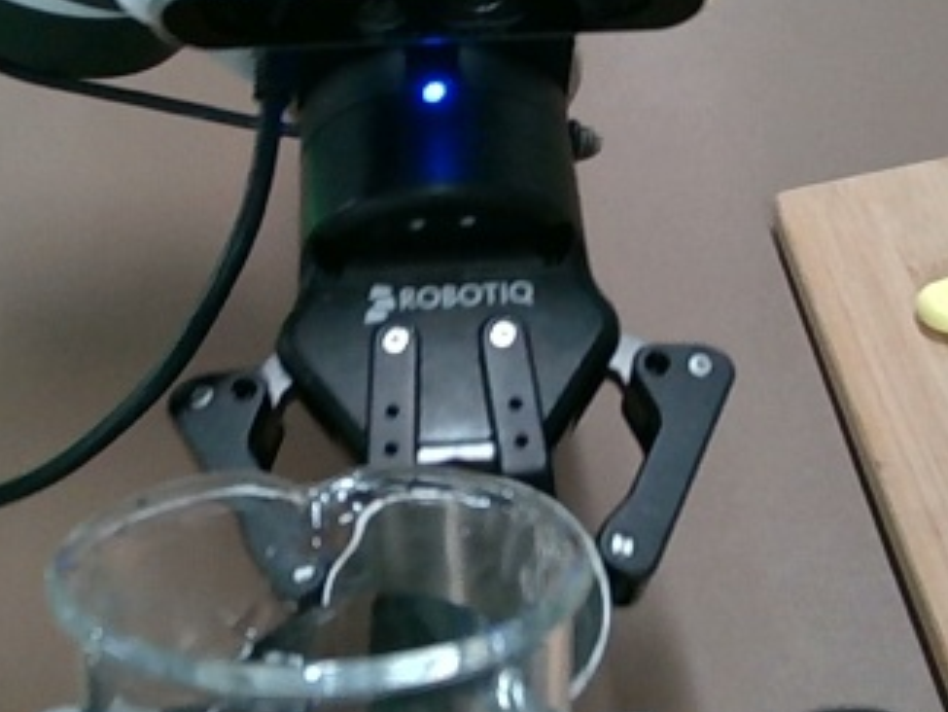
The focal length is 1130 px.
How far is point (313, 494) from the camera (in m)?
0.14
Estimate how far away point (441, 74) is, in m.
0.23
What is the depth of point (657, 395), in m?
0.24
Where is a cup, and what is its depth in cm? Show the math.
Position in the image: (333, 672)
Edges: (83, 706), (567, 706)
Apparent size = 567 − 83 = 484 px
True size ≈ 4.8 cm
Distance = focal length × true size / apparent size = 1130 × 4.8 / 484 = 11.2 cm
